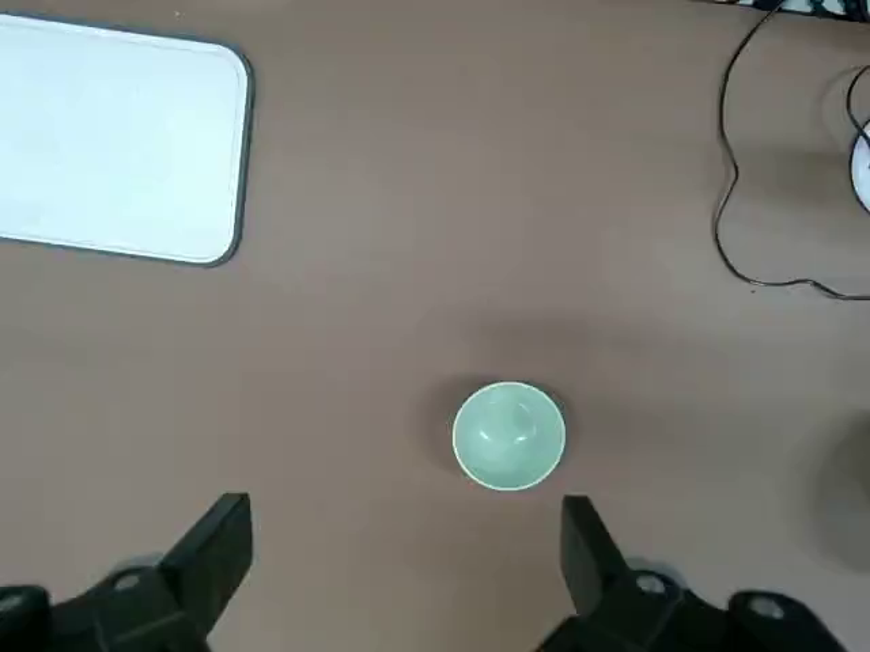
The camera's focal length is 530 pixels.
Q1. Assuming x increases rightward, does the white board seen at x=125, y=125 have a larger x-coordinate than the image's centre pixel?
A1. no

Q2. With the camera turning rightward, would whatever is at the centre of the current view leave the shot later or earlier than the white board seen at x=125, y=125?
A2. later

